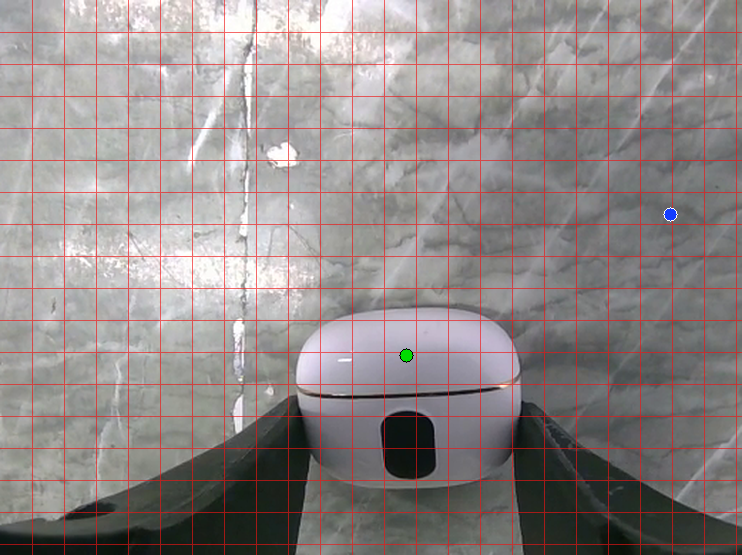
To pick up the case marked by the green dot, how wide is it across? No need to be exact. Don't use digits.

Five centimetres

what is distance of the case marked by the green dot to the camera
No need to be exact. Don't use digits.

Twelve centimetres

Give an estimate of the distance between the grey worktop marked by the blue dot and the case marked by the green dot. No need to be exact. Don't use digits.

Seven centimetres

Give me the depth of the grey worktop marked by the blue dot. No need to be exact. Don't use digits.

Thirteen centimetres

